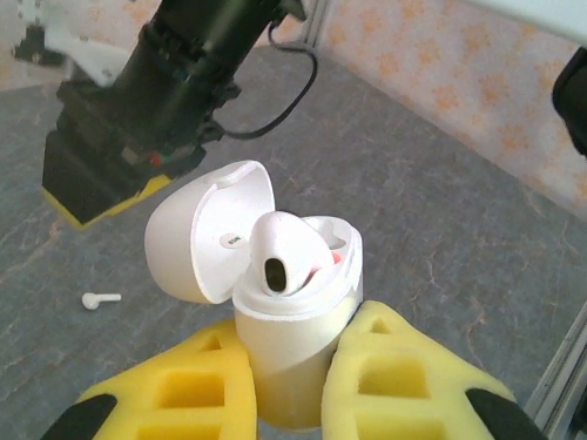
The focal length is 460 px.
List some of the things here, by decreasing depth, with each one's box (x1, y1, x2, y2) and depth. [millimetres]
white wireless earbud: [82, 292, 122, 311], 411 mm
white wireless earbud: [250, 211, 335, 296], 76 mm

